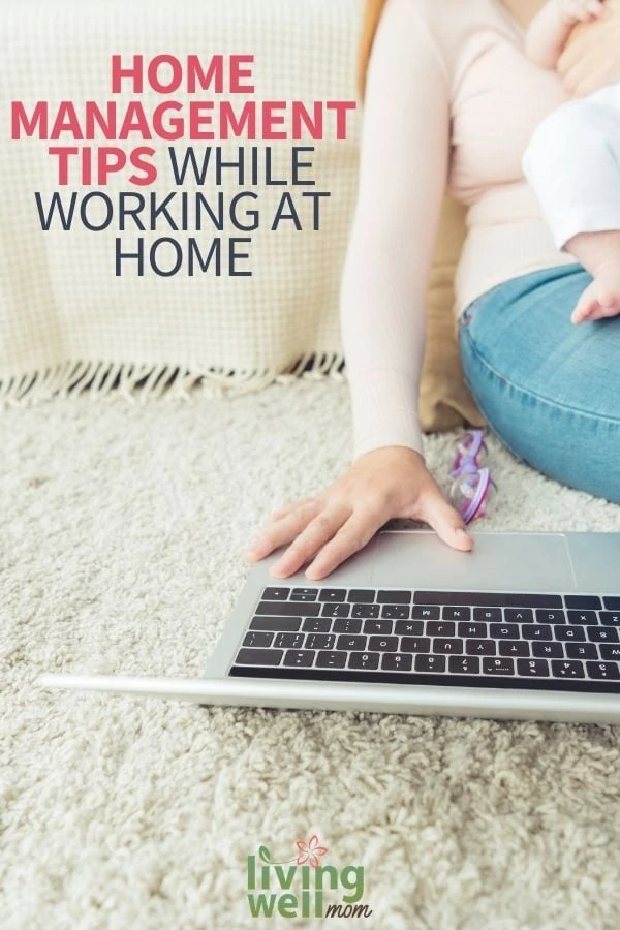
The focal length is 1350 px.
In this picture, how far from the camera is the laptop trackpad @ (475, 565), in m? 0.893 m
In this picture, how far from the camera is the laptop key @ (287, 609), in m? 0.860 m
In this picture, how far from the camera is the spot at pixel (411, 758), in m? 0.780 m
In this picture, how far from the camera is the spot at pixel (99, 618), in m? 0.940 m
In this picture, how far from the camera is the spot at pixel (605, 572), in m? 0.868 m
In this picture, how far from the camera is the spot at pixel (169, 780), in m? 0.785 m
